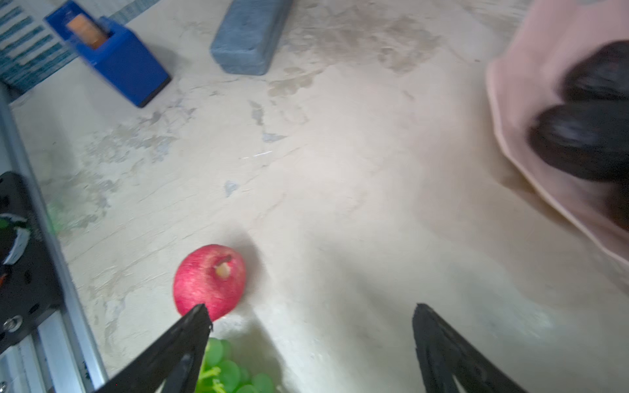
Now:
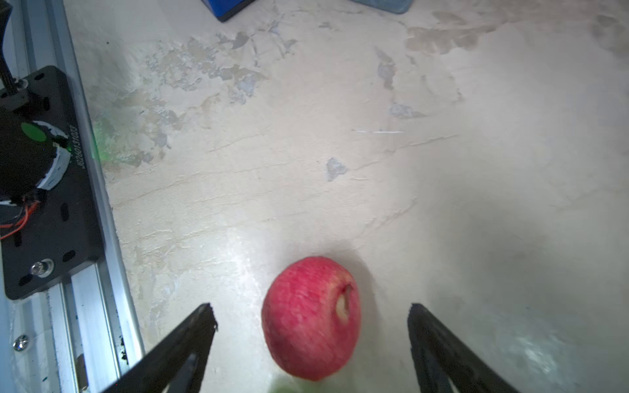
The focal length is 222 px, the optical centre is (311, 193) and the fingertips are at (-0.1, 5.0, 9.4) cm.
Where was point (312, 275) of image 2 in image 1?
[197, 253]
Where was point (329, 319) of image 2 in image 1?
[205, 274]
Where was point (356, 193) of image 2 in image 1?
[246, 200]
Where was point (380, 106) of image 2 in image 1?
[256, 138]
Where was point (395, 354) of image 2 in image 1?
[281, 299]
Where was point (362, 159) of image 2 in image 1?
[248, 176]
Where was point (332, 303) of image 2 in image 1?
[209, 265]
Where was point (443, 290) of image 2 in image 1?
[308, 245]
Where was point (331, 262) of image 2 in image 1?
[218, 246]
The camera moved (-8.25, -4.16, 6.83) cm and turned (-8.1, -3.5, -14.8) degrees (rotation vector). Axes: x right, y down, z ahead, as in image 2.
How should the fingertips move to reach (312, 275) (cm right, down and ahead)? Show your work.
Match in image 1: (197, 253)
Lens distortion: small
Without the rotation = (197, 253) rotated by (8.1, 3.5, 14.8) degrees = (208, 192)
Parallax in x = 208 - 312 = -104 px
Pixels from centre = 208 - 311 = -103 px
Depth = (focal length * move right - pixels from centre * move ahead) / parallax = (222 * (-8.25) - (-103) * 6.83) / (-104) = (-1831.5 - (-703.49)) / (-104) = -1128.01 / (-104) = 10.8 cm
Right of the camera ~ 0.1 cm
Down from the camera ~ 3.8 cm
Offset = (right, down, depth) - fingertips = (0.1, 3.8, 10.8) - (-0.1, 5.0, 9.4) = (0.2, -1.2, 1.4) cm
If I closed now, would that point be between the fingertips? no
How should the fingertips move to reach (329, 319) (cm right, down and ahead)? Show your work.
Match in image 1: (205, 274)
Lens distortion: small
Without the rotation = (205, 274) rotated by (8.1, 3.5, 14.8) degrees = (212, 213)
Parallax in x = 212 - 329 = -117 px
Pixels from centre = 212 - 311 = -99 px
Depth = (focal length * move right - pixels from centre * move ahead) / parallax = (222 * (-8.25) - (-99) * 6.83) / (-117) = (-1831.5 - (-676.17)) / (-117) = -1155.33 / (-117) = 9.9 cm
Right of the camera ~ 0.8 cm
Down from the camera ~ 5.2 cm
Offset = (right, down, depth) - fingertips = (0.8, 5.2, 9.9) - (-0.1, 5.0, 9.4) = (0.9, 0.2, 0.5) cm
If I closed now, would that point be between the fingertips? yes
